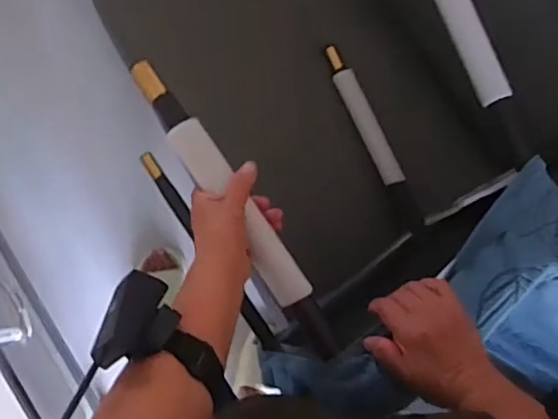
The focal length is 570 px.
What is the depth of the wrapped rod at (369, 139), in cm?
92.1
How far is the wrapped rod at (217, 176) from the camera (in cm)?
55.0
